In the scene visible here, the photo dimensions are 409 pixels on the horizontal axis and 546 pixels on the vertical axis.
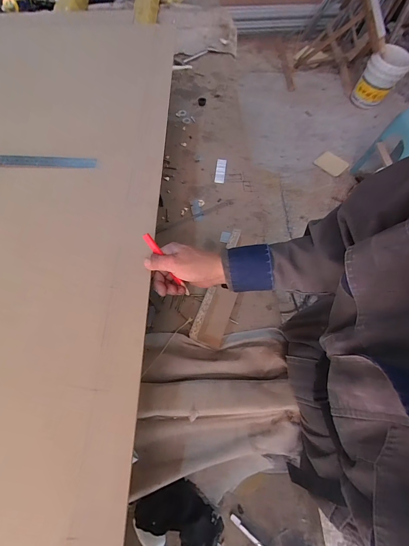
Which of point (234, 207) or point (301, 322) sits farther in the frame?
point (234, 207)

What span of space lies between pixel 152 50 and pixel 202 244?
0.696 m

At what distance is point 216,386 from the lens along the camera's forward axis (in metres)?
0.515

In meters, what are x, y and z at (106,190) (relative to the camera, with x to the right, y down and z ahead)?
(-0.202, -0.169, 0.567)

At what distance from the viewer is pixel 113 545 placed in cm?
29.7

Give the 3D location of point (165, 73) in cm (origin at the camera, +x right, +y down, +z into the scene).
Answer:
(-13.5, -68.7, 96.0)

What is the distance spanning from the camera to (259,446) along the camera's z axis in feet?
1.647

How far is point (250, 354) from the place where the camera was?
57.0cm

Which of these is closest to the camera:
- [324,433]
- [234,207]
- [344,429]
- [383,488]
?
[383,488]

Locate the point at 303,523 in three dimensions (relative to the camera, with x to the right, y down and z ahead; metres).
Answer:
(0.170, 0.431, 0.488)

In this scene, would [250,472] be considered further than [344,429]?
Yes

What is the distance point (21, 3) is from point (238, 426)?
194.0cm

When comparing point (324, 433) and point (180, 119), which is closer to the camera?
point (324, 433)

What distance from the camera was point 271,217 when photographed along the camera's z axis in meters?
1.921

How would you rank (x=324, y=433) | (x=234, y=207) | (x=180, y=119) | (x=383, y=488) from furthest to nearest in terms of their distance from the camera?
(x=180, y=119), (x=234, y=207), (x=324, y=433), (x=383, y=488)

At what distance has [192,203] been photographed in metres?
0.808

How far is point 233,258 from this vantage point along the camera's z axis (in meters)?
0.435

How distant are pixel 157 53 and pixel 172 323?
0.897m

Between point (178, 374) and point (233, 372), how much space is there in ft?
0.351

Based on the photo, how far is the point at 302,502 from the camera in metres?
0.499

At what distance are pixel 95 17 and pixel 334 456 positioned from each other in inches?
49.52

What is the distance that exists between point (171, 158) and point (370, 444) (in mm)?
864

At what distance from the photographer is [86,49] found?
90.0cm
